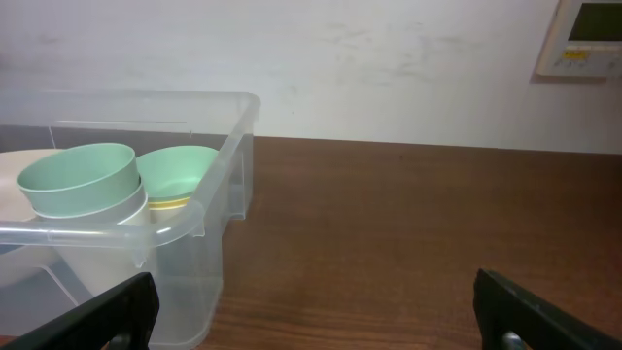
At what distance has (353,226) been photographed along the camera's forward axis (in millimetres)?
392

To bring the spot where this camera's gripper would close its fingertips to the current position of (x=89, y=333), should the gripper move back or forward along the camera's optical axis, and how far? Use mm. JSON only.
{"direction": "back", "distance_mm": 25}

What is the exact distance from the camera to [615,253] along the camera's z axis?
356 millimetres

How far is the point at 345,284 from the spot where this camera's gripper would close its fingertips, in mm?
234

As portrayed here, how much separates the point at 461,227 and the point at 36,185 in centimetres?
42.9

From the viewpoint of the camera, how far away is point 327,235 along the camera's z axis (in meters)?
0.376

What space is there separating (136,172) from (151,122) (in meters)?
0.193

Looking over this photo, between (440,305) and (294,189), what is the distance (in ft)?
0.803

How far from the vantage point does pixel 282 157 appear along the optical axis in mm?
549

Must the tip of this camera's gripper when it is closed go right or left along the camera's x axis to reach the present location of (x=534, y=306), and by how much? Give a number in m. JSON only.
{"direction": "right", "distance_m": 0.050}

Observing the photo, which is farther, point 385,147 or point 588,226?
point 385,147

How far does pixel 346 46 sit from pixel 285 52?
0.355 feet

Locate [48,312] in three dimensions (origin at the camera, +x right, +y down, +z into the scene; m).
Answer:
(-0.197, 0.105, 0.237)

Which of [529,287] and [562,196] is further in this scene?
[562,196]

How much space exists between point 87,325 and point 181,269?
15.2 centimetres

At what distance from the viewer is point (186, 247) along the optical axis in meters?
0.206

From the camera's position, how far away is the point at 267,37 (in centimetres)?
54.9

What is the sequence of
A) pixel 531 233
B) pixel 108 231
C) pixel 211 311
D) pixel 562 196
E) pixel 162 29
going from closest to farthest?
pixel 108 231, pixel 211 311, pixel 531 233, pixel 562 196, pixel 162 29

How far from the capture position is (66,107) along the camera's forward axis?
0.417 metres

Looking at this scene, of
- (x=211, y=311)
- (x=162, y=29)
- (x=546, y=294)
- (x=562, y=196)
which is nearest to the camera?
(x=211, y=311)

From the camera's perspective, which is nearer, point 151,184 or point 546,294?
point 546,294

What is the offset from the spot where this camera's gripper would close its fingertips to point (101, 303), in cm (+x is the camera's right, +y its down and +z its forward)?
(-4.9, -0.4, -2.1)

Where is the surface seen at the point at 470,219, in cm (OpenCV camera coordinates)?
(21.1, 5.9, 40.7)

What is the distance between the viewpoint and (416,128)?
1.975 ft

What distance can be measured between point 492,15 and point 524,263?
39.3cm

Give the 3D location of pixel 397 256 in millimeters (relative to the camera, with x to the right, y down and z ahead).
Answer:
(99, 91, 347)

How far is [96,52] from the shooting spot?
587 millimetres
